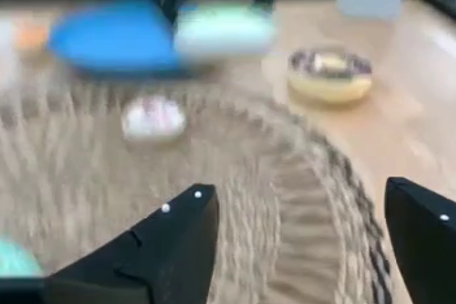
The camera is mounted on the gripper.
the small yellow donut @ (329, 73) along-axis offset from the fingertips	28.8 centimetres
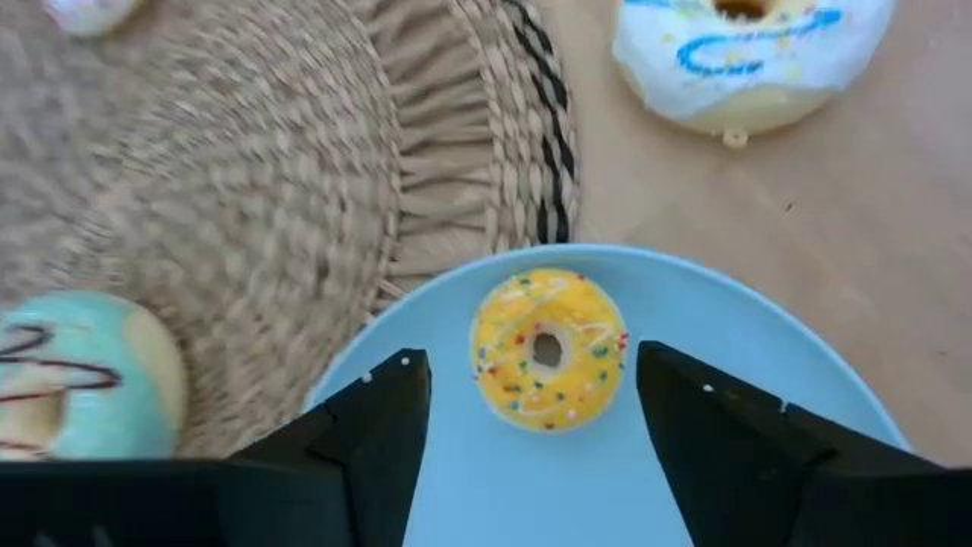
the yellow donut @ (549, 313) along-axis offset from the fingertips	3.3 centimetres
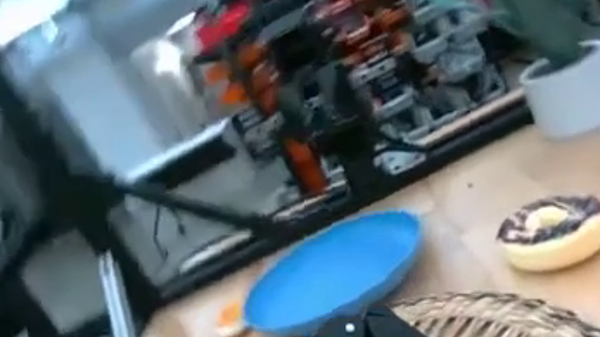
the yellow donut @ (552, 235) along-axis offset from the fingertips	28.3 centimetres
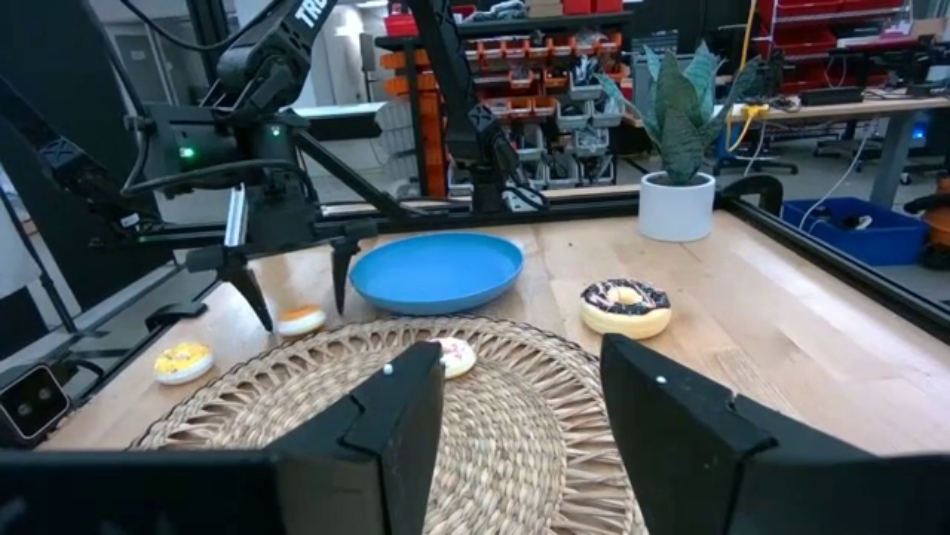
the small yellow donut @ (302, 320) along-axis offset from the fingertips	35.2 centimetres
